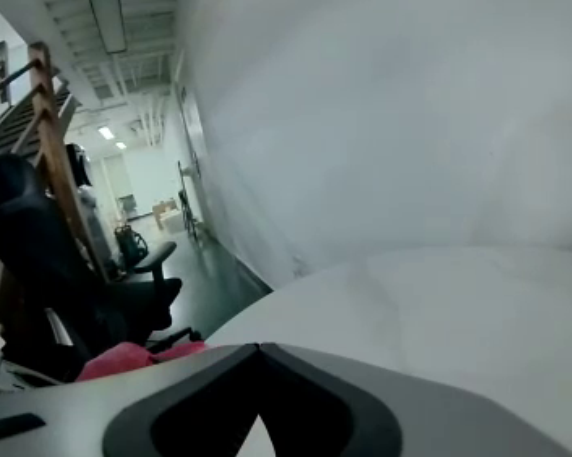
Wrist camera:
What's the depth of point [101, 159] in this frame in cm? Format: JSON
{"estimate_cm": 304.6}
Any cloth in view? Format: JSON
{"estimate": true}
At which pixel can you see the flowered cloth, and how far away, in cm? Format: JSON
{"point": null, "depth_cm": null}
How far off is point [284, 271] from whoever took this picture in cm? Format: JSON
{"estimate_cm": 130.8}
